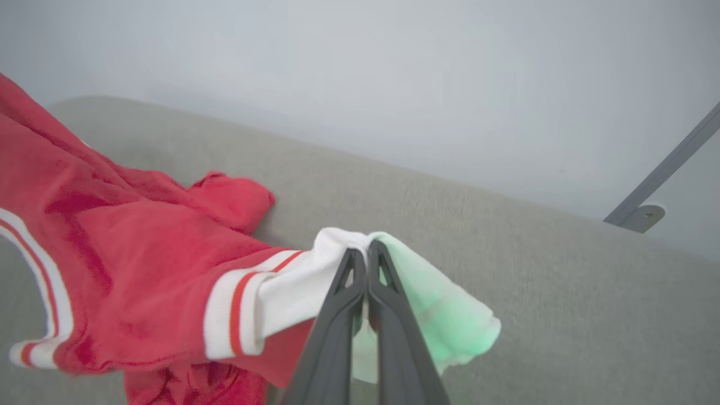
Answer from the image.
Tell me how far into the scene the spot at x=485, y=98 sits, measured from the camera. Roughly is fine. 14in
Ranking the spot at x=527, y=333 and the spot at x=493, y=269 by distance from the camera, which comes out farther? The spot at x=493, y=269
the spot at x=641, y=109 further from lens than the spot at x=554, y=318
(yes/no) Yes
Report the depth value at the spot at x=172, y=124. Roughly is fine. 17in
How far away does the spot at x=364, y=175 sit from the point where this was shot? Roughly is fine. 13in
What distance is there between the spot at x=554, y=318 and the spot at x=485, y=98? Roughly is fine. 11in
